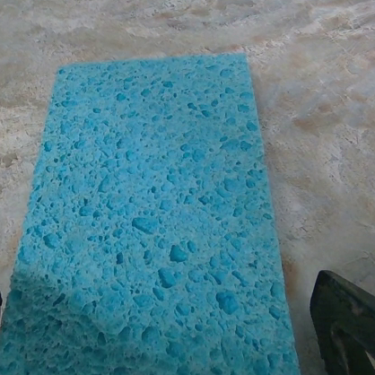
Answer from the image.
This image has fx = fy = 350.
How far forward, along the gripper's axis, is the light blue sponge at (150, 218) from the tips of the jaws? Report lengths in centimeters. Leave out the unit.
1.5
